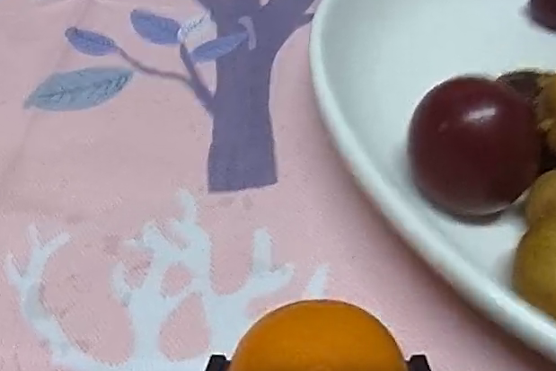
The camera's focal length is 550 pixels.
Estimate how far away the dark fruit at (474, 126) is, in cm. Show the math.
Actual size: about 3.8 cm
Edge pixels: (474, 77), (474, 216)
Apparent size = 216 - 77 = 139 px
Distance from the camera = focal length * actual size / apparent size = 550 * 3.8 / 139 = 15.0 cm
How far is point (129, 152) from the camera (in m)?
0.184
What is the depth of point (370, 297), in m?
0.149
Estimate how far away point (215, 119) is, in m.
0.196
